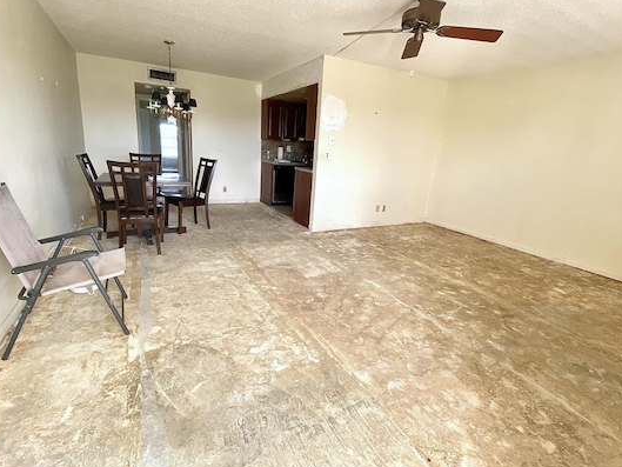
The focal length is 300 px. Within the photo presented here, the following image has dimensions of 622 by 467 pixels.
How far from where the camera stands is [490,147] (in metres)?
4.41

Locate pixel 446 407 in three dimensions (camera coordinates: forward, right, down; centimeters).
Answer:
(157, 68, 87)

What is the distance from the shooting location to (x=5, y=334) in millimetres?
1858

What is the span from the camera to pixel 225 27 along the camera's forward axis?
3046mm

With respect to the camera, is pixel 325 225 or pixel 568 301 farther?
pixel 325 225

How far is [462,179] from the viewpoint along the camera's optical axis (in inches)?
191

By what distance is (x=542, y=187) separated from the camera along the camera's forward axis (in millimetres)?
3891

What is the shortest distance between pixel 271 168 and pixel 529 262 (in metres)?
4.32

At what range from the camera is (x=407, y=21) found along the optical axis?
7.62 ft

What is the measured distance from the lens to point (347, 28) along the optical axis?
2.97 meters

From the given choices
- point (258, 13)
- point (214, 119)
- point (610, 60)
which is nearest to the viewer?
point (258, 13)

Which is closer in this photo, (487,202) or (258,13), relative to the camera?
(258,13)

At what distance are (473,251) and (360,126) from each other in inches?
91.9

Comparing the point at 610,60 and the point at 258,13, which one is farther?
the point at 610,60

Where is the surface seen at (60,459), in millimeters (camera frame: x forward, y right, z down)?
(1193, -968, 867)

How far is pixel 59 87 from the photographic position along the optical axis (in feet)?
11.2

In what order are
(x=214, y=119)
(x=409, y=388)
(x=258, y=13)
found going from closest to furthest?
(x=409, y=388) < (x=258, y=13) < (x=214, y=119)

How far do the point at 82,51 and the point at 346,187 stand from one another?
4.35 metres

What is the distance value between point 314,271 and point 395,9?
2456 millimetres

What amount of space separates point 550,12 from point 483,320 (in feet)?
8.25

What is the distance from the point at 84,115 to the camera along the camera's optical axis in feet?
15.2

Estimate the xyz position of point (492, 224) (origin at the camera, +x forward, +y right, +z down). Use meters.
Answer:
(4.52, 2.69, -0.16)

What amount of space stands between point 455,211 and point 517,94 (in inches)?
72.7
